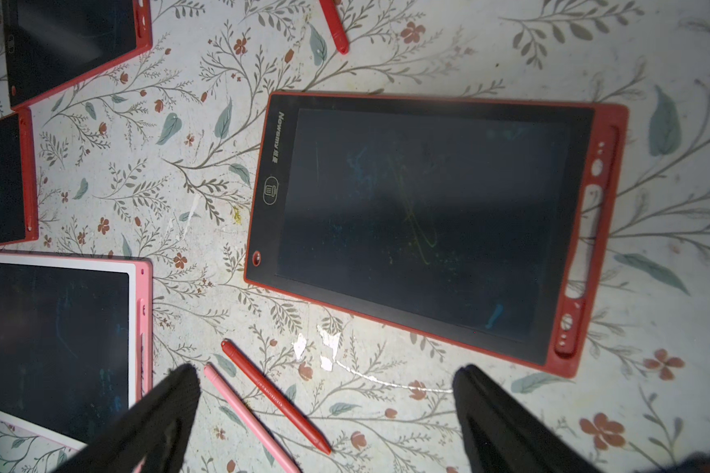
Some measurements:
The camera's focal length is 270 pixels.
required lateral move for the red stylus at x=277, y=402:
left
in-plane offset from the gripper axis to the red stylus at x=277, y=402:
left 1.7 in; down 4.8 in
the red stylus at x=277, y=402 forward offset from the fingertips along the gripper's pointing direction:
2.7 in
